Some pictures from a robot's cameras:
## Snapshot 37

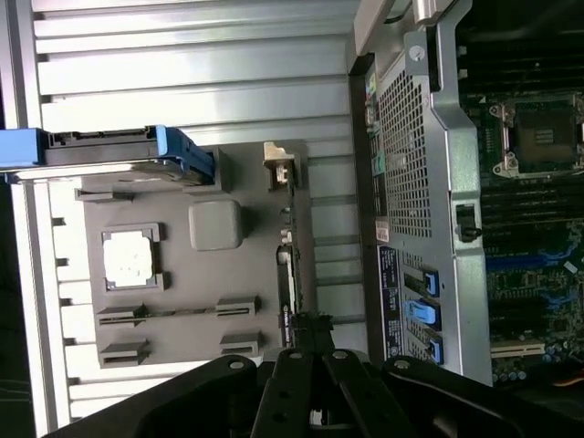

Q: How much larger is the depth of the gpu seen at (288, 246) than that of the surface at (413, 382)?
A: 188 millimeters
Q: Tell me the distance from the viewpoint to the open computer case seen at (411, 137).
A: 236 millimeters
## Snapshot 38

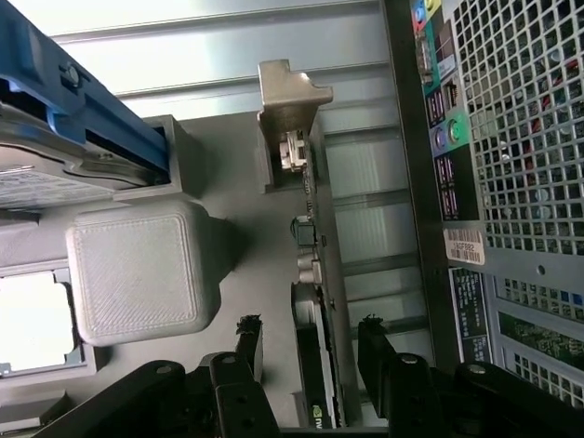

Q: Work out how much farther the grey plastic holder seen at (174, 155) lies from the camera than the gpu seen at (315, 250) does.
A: 30 millimeters
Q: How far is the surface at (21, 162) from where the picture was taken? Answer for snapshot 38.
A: 103 millimeters
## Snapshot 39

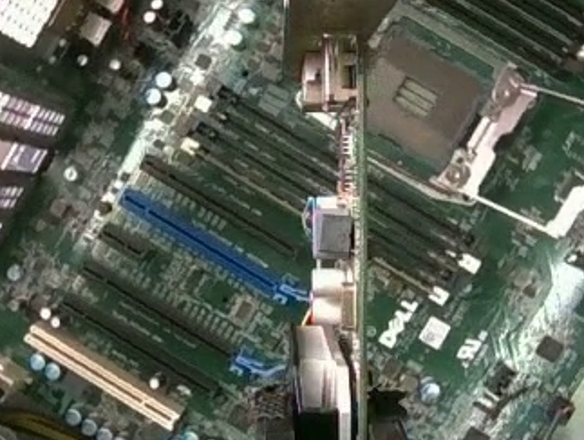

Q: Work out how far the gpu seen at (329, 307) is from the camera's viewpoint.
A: 161 millimeters
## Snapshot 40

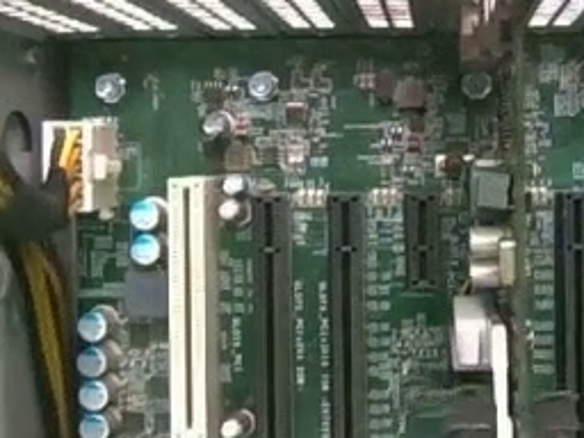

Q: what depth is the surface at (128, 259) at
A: 258 millimeters
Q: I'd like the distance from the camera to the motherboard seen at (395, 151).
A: 245 millimeters
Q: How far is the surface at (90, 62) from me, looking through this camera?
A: 258 millimeters
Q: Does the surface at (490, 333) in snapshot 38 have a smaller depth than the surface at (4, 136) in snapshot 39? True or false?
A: True
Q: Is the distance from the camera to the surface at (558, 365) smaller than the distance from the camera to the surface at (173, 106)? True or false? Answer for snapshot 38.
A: True
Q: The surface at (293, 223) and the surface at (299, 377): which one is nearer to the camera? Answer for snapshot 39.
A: The surface at (299, 377)
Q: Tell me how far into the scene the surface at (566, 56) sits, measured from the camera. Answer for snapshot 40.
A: 236 millimeters
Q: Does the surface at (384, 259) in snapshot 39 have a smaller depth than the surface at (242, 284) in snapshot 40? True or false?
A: False
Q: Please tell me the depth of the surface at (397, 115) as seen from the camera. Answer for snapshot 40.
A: 245 millimeters
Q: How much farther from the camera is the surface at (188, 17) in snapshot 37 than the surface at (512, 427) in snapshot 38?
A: 268 millimeters
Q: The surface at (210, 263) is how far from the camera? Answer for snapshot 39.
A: 359 millimeters
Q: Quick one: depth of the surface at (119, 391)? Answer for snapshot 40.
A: 260 millimeters
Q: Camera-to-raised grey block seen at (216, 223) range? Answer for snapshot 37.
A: 207 millimeters
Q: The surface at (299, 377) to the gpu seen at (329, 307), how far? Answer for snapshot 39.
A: 19 millimeters
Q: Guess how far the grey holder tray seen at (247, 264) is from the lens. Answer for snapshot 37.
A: 349 millimeters
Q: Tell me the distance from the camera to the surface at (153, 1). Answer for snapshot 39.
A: 348 millimeters
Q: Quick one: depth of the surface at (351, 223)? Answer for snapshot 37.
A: 356 millimeters
